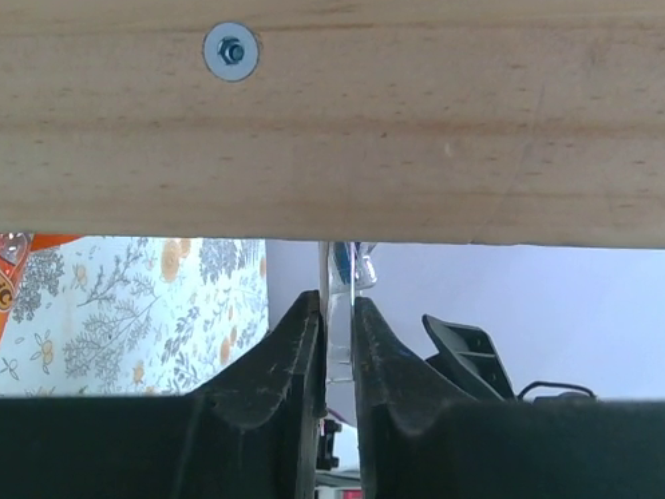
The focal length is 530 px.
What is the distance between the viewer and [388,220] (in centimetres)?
9.9

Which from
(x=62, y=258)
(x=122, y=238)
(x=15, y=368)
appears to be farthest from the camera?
(x=122, y=238)

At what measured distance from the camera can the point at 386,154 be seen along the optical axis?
3.75 inches

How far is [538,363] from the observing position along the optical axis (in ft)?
3.18

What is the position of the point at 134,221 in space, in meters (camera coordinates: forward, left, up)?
(0.106, 0.040, 0.006)

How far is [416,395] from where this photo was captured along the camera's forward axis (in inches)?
3.07

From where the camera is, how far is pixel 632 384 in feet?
3.13

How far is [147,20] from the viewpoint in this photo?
0.308ft

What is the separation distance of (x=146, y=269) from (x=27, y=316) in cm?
15.9

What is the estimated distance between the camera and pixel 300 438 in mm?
87

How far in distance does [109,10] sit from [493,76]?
0.07 m

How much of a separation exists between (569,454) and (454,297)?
3.102 feet

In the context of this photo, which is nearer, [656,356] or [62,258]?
[62,258]

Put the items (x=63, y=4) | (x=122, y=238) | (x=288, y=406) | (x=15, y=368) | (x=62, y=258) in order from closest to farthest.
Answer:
(x=288, y=406), (x=63, y=4), (x=15, y=368), (x=62, y=258), (x=122, y=238)

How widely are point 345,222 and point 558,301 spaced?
92.3cm

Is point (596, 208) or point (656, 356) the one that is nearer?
point (596, 208)

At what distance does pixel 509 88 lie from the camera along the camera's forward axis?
0.09m

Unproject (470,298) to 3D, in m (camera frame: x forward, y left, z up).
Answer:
(0.948, -0.250, -0.089)

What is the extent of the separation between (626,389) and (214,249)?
796 millimetres

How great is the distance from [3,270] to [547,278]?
2.785ft

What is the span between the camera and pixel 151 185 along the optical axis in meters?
0.10

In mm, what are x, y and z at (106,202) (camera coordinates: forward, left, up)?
(106, 45, 9)

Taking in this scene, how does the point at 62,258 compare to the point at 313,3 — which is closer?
the point at 313,3
